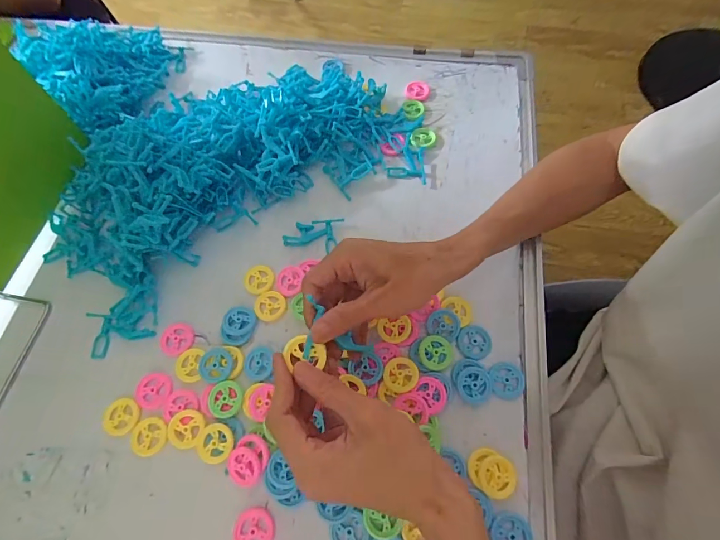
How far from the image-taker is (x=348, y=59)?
0.494 m

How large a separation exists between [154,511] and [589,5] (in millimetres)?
1747

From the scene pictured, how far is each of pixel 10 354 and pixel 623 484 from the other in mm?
556

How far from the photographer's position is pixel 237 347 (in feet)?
1.117

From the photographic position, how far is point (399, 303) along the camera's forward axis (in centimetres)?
26.7

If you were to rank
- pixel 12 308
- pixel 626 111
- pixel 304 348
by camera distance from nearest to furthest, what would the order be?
pixel 304 348, pixel 12 308, pixel 626 111

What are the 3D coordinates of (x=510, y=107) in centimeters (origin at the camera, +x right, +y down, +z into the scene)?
(18.3, -19.6, 45.5)

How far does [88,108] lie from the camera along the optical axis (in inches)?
16.26

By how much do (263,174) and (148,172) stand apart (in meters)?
0.103

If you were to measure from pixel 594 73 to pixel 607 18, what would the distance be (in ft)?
0.760

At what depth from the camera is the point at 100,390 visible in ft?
1.082

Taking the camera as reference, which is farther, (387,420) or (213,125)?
(213,125)

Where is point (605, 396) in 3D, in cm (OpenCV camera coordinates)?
(24.1, 12.4, 36.9)

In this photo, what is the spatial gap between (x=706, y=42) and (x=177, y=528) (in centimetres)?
178.2

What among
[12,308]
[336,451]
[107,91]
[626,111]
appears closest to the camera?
[336,451]

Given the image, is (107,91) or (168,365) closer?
(168,365)

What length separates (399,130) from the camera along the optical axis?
433 millimetres

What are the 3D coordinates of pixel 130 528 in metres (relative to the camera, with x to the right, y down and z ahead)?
(-0.218, 0.245, 0.357)

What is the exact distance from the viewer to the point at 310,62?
1.658 ft

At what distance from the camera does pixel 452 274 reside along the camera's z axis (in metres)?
0.278

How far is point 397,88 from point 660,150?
289 millimetres

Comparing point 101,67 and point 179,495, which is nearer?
point 179,495

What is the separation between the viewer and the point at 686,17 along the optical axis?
1.240 metres
